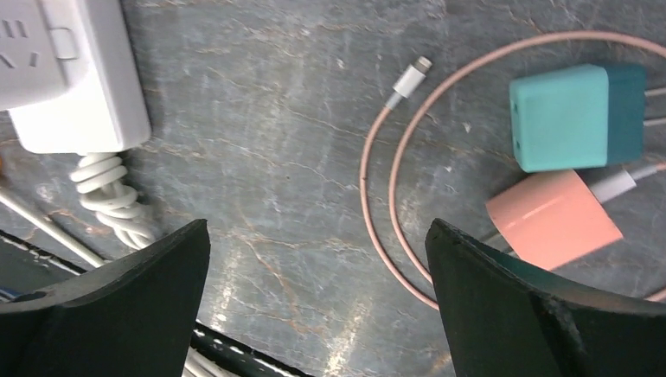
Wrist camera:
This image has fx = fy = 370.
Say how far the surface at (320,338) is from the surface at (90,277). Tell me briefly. Around 0.211 meters.
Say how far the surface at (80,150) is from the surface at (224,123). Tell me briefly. Around 0.089 meters.
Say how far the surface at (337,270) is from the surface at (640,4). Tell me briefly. Around 0.201 meters.
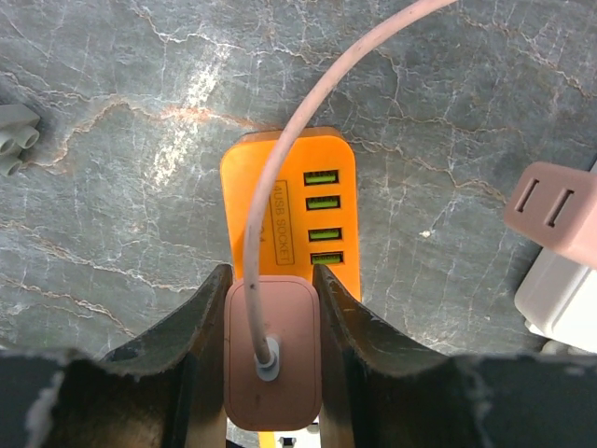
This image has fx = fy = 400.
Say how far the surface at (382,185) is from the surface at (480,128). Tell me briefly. Around 0.048 meters.
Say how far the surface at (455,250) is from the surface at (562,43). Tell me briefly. Around 0.096 meters.
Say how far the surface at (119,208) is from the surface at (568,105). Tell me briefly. Around 0.203 meters.
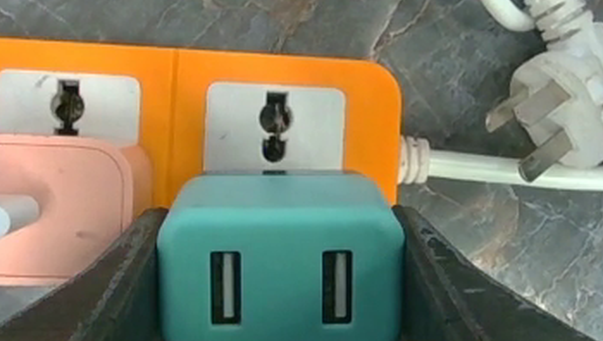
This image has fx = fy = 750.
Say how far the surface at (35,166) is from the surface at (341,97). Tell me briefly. Around 0.071 meters.
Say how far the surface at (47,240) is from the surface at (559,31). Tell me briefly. Around 0.143 meters.
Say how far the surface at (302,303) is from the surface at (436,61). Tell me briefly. Around 0.115 meters.
